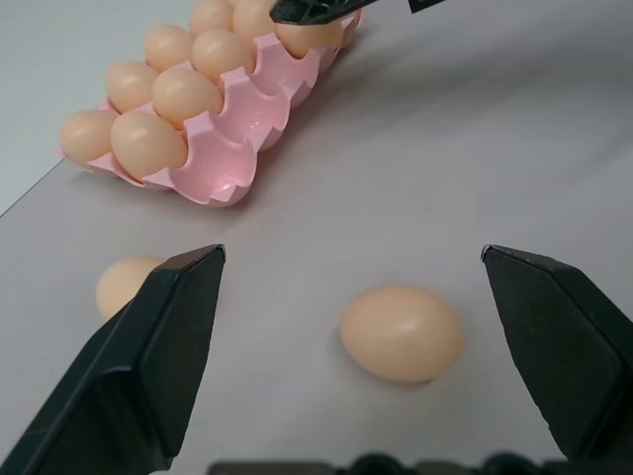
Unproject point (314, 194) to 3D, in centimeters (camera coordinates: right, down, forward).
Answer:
(-0.1, -2.7, 23.3)

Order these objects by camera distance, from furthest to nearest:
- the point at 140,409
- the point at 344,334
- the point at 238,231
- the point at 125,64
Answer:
the point at 125,64 → the point at 238,231 → the point at 344,334 → the point at 140,409

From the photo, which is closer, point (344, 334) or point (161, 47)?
point (344, 334)

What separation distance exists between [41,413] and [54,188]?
26.7 centimetres

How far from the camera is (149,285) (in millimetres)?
73

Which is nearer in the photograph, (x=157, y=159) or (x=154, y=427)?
(x=154, y=427)

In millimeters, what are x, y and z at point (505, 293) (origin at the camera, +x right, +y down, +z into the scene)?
(46, 13, 94)

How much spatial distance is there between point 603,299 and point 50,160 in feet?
1.129

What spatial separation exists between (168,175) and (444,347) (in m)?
0.169

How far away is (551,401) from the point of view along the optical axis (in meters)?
0.076

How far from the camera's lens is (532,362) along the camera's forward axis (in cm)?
8.2

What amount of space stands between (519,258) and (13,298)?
25.6 centimetres

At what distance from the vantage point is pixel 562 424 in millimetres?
73

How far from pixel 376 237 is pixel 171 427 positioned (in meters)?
0.155

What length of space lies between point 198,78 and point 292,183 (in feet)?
0.303

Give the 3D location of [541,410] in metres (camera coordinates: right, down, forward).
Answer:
(0.047, 0.035, 0.079)

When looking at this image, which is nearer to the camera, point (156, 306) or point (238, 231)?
point (156, 306)

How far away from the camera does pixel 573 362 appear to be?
0.228ft

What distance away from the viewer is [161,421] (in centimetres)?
6.5

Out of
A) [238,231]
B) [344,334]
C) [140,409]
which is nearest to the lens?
[140,409]

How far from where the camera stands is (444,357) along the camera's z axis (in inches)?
5.78

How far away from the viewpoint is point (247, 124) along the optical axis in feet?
0.849

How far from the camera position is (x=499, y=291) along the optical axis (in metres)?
0.097
